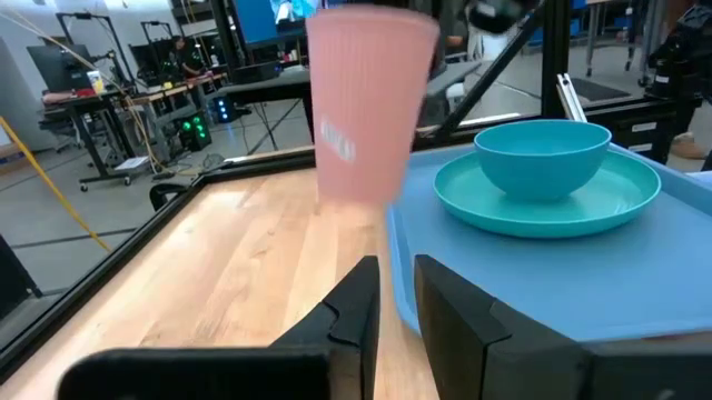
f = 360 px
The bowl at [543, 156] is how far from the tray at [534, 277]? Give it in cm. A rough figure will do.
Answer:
12
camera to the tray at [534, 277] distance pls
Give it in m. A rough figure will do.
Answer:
0.34
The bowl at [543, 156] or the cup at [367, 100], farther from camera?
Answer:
bowl
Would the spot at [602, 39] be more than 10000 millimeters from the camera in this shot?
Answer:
No.
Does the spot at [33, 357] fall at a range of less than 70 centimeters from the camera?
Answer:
Yes.
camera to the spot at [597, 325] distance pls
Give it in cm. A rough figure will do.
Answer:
27
